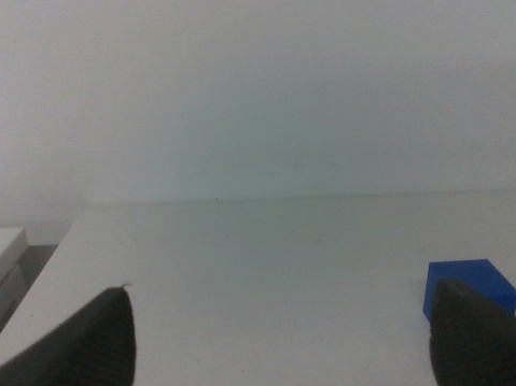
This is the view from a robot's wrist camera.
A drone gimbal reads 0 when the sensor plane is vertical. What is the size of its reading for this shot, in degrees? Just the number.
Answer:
24
